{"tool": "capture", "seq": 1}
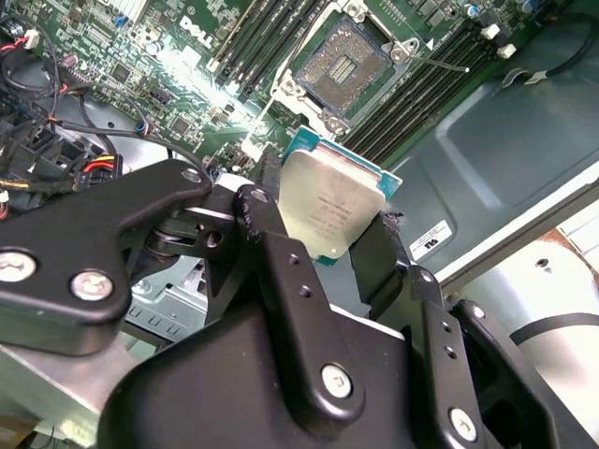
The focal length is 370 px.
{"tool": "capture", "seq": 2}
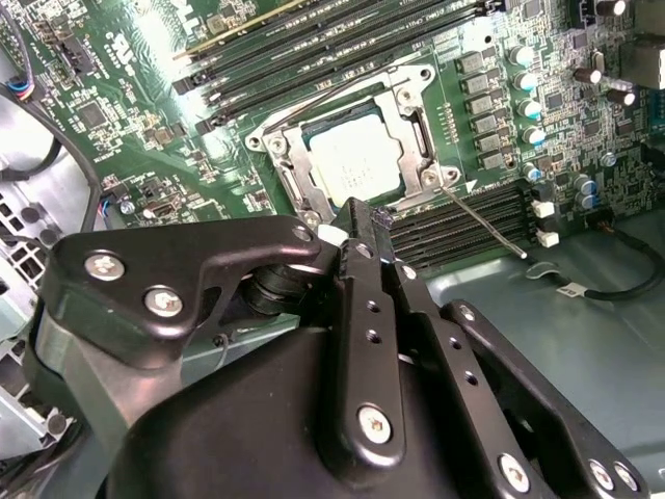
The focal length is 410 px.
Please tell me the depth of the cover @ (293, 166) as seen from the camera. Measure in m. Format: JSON {"answer_m": 0.222}
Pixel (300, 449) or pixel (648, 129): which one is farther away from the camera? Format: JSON {"answer": "pixel (648, 129)"}
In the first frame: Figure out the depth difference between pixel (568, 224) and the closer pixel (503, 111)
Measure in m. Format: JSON {"answer_m": 0.136}
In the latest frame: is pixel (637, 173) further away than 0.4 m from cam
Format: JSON {"answer": false}
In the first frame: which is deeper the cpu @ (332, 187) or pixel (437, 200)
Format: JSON {"answer": "pixel (437, 200)"}
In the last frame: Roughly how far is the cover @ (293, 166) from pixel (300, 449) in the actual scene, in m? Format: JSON {"answer_m": 0.177}
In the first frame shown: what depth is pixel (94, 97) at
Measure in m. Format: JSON {"answer_m": 0.306}
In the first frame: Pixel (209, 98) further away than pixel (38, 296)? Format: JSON {"answer": true}
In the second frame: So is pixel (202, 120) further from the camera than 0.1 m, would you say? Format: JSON {"answer": true}
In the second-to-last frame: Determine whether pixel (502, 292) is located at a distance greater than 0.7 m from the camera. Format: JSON {"answer": false}
